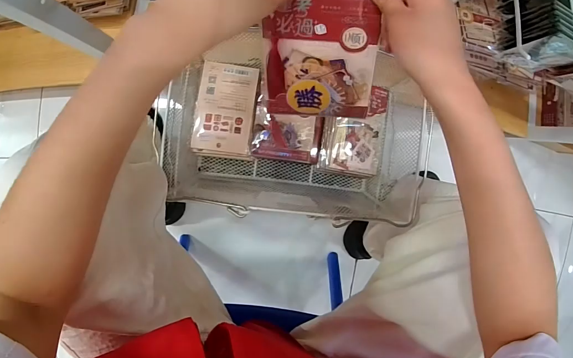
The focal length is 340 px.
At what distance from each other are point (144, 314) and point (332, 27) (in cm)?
30.7

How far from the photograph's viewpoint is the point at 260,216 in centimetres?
72.3

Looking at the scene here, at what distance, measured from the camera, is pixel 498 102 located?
0.619 m

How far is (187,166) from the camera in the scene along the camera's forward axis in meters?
0.561

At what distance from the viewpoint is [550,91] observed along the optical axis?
0.611 m

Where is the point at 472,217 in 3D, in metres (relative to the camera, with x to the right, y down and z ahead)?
(0.145, 0.026, 0.236)

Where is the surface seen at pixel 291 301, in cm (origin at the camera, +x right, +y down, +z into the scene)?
(1.3, 27.8, 74.0)

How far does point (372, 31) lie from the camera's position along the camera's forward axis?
0.264 metres

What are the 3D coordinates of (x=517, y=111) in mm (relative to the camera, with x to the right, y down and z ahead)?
(516, -168, 628)

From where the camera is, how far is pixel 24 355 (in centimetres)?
13.0

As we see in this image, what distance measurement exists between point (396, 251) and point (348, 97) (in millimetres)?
211

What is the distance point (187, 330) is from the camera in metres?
0.219

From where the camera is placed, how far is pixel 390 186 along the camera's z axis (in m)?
0.584

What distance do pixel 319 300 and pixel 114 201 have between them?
580mm

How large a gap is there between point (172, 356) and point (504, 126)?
2.463ft

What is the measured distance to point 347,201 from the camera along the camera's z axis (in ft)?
1.967
